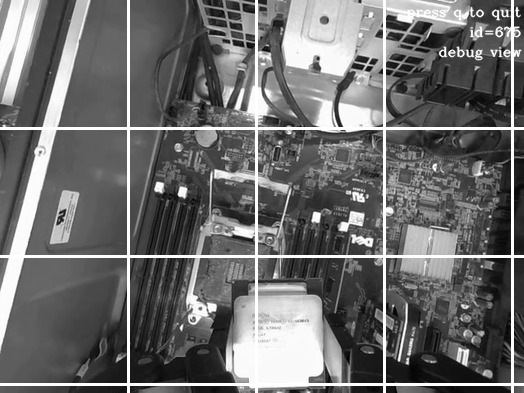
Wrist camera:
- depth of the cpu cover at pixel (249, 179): 290 mm
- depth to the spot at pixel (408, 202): 286 mm
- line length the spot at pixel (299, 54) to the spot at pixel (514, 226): 225 mm
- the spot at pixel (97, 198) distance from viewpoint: 211 mm
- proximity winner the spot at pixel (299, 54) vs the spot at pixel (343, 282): the spot at pixel (299, 54)
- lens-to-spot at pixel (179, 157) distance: 294 mm
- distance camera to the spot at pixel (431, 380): 97 mm
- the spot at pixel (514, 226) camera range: 266 mm
